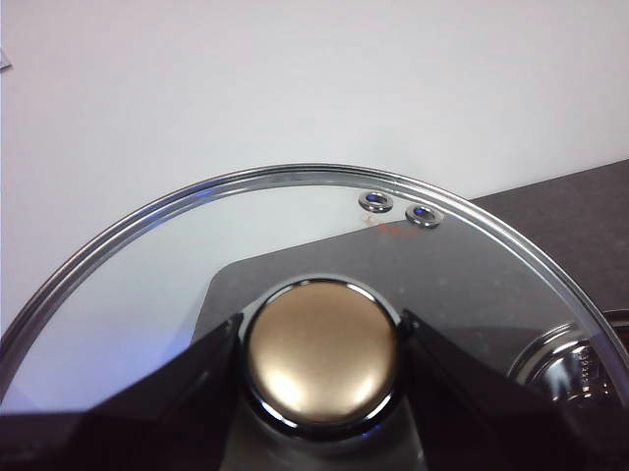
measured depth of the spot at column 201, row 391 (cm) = 9.3
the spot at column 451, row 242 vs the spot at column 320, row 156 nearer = spot at column 451, row 242
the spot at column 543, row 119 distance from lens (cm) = 78.5
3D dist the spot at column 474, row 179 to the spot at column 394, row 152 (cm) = 16.8
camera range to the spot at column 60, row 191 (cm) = 75.1
